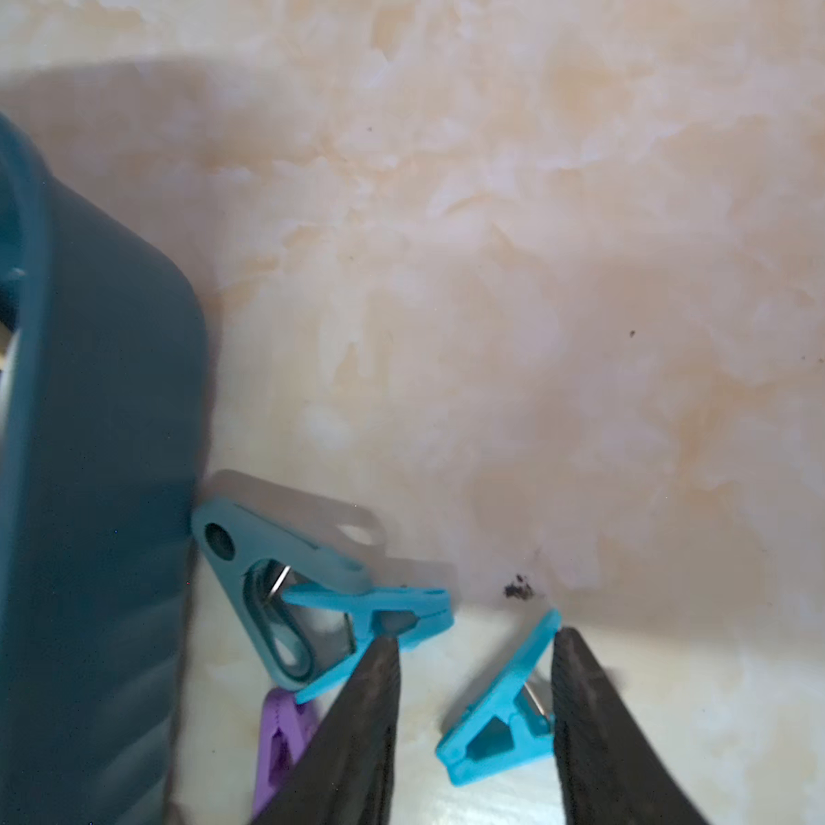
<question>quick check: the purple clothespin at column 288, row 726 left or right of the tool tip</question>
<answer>left</answer>
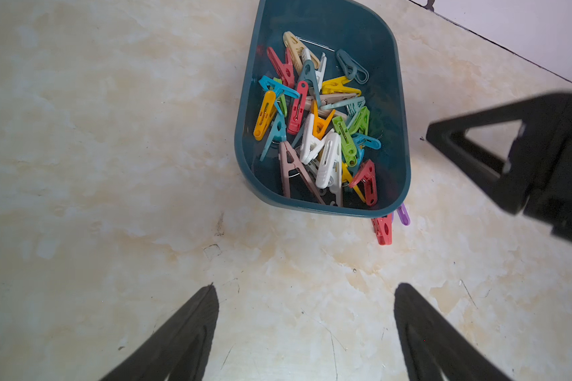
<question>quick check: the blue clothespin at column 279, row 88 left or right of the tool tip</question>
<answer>left</answer>
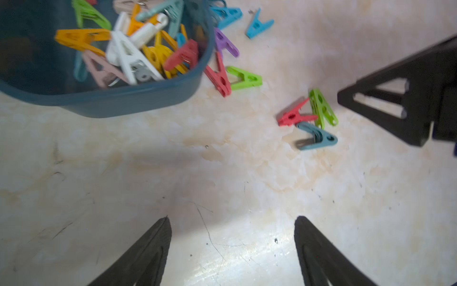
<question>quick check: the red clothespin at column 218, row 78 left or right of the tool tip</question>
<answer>left</answer>
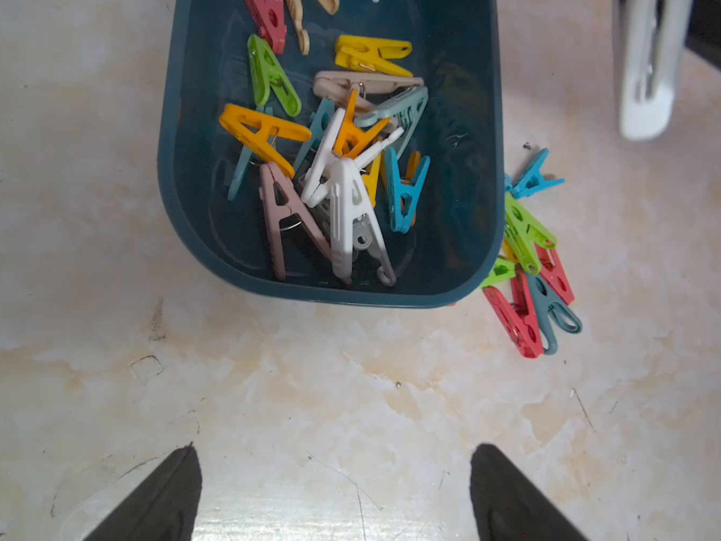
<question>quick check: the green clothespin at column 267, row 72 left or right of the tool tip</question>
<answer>left</answer>
